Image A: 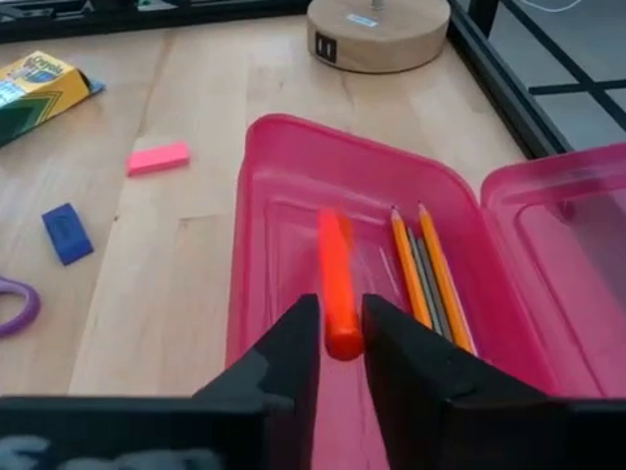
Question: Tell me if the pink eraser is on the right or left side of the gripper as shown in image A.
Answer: Left

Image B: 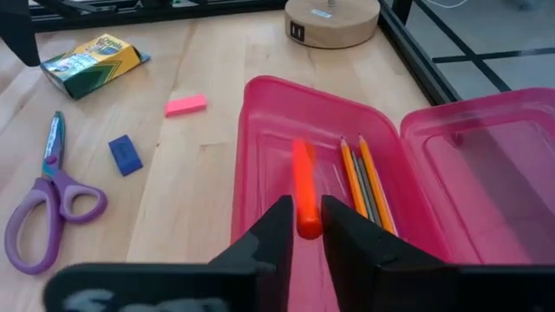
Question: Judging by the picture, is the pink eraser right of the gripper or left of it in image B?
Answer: Left

